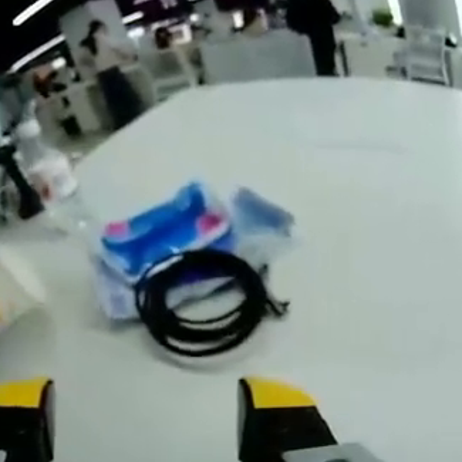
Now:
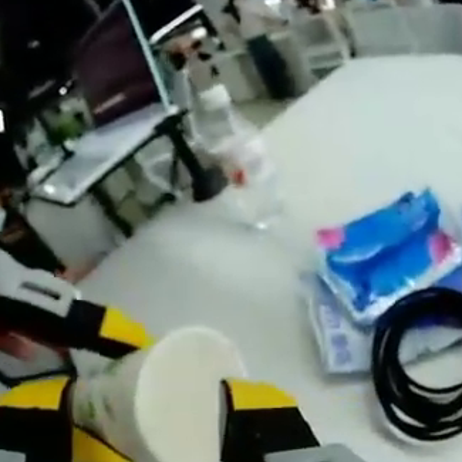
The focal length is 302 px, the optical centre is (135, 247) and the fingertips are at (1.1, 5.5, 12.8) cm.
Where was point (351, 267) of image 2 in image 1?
[125, 246]
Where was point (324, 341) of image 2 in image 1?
[104, 300]
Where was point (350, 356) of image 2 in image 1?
[126, 307]
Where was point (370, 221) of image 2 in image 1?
[152, 212]
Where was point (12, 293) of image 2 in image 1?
out of view
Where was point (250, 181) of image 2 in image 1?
[55, 193]
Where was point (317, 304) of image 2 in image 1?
[98, 276]
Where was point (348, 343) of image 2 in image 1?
[125, 299]
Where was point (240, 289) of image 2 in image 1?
[49, 277]
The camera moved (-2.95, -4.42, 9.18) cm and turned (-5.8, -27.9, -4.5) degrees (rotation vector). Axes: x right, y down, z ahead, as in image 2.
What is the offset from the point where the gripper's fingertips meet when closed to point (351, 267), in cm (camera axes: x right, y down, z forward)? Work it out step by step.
In image 1: (125, 246)
Lens distortion: too large to triangulate
Estimated depth: about 19.1 cm
Right of the camera: about 16.8 cm
Down from the camera: about 1.6 cm
Offset = (right, down, depth) - fingertips = (16.8, 1.6, 19.1) - (1.1, 5.5, 12.8) = (15.7, -3.9, 6.3) cm
Is that point where the fingertips would close? no
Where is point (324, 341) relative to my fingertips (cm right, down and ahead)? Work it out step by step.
In image 1: (104, 300)
Lens distortion: too large to triangulate
Estimated depth: about 17.5 cm
Right of the camera: about 13.3 cm
Down from the camera: about 6.7 cm
Offset = (right, down, depth) - fingertips = (13.3, 6.7, 17.5) - (1.1, 5.5, 12.8) = (12.2, 1.2, 4.7) cm
Is that point where the fingertips would close? no
